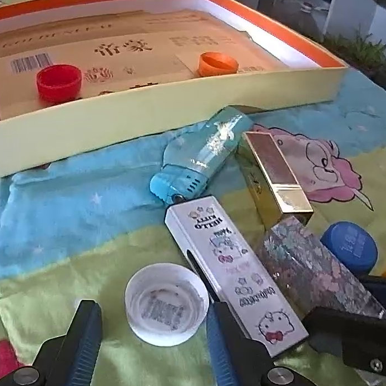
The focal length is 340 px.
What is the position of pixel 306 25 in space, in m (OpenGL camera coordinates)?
(0.571, 0.827, -1.488)

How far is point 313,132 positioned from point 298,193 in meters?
0.090

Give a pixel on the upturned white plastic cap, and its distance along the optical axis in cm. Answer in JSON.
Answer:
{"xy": [166, 311], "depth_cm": 12.1}

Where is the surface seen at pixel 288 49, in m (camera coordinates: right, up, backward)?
(0.094, 0.140, -0.305)

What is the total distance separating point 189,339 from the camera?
121 millimetres

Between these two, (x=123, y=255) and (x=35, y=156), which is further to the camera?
(x=35, y=156)

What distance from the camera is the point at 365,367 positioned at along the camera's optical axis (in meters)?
0.097

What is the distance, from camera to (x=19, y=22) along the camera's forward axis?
0.293 m

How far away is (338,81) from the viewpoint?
0.860ft

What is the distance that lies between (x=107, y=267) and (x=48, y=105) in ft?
0.417

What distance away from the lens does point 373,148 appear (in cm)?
23.8

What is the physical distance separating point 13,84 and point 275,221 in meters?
0.197

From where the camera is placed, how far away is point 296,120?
237mm

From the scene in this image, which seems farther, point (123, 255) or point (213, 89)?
point (213, 89)

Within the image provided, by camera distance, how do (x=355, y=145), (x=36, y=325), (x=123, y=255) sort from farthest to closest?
(x=355, y=145) > (x=123, y=255) > (x=36, y=325)

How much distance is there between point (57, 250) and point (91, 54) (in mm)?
185

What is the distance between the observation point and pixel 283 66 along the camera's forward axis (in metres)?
0.308

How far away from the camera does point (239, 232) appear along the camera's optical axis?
0.148 meters
